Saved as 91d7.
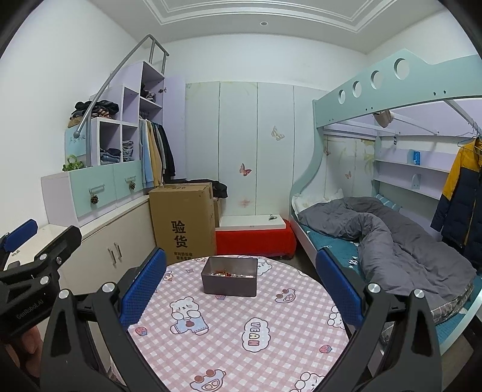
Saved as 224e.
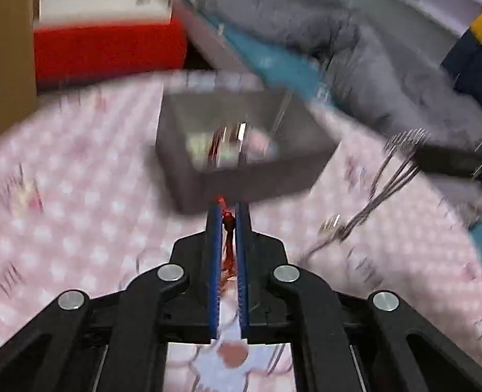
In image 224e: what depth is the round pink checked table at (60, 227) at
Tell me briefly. Roughly 0.22 m from the viewpoint.
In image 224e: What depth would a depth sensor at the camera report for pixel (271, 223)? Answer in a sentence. It's about 0.29 m away.
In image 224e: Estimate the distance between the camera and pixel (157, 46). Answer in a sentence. I'd say 1.37 m.
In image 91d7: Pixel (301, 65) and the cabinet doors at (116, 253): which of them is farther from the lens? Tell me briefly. Looks like pixel (301, 65).
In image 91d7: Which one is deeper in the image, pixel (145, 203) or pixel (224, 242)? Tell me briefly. Probably pixel (224, 242).
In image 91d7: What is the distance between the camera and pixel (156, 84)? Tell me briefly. Close to 1.61 m.
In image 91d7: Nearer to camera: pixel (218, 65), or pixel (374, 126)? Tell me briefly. Pixel (374, 126).
